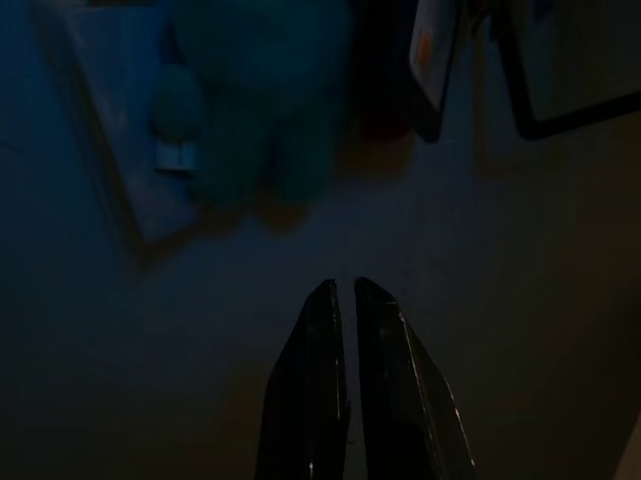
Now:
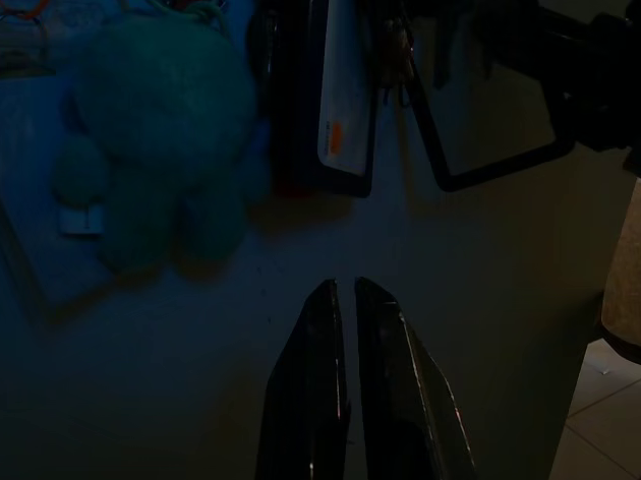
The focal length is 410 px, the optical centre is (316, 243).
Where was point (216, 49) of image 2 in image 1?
out of view
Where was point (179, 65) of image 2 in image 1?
out of view
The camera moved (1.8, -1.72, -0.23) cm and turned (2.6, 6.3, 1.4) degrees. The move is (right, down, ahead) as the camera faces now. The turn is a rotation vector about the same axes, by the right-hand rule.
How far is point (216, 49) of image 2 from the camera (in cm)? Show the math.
Match in image 1: out of view, so can't triangulate
Depth by eye: about 14.8 cm
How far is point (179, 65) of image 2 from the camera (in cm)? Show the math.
Match in image 1: out of view, so can't triangulate
Depth by eye: about 14.0 cm
